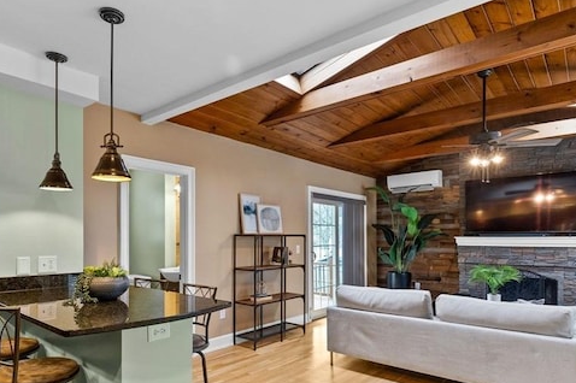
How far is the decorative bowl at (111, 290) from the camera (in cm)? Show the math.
Opposite edges: (88, 287), (129, 286)
Real span ≈ 23.0 cm
Span in pixels = √((129 − 88)² + (287 − 286)²) = 41 px
Focal length ≈ 400 px
Distance from the camera = focal length × real span ÷ span in pixels = 400 × 23.0 ÷ 41 = 224.4 cm
